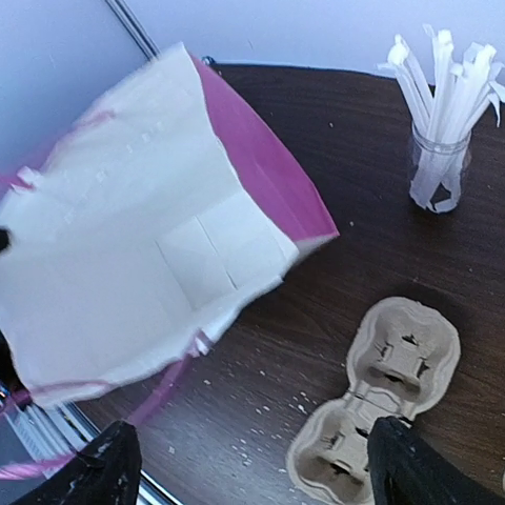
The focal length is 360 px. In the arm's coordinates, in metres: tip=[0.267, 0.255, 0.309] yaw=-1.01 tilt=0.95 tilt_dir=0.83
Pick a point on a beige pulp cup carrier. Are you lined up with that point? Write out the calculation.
Beige pulp cup carrier: pixel (405, 349)
Going straight down, the gripper lands at: (352, 425)
Gap right in the image ≈ 0.066 m
Gap up in the image ≈ 0.074 m
Image right, in the arm's axes = (cos(yaw), sin(yaw)) = (cos(-1.01), sin(-1.01)) = (0.532, -0.847)
Image up, in the arm's axes = (-sin(yaw), cos(yaw)) = (0.847, 0.532)
Move = gap right * image right + gap up * image up = 0.066 * (0.532, -0.847) + 0.074 * (0.847, 0.532) = (0.098, -0.017) m
Target = tip + move = (0.267, 0.255) + (0.098, -0.017) = (0.365, 0.238) m
Distance to move = sqrt(0.098^2 + (-0.017)^2) = 0.099 m
Lined up (within 0.02 m)? 0.099 >= 0.02, so no
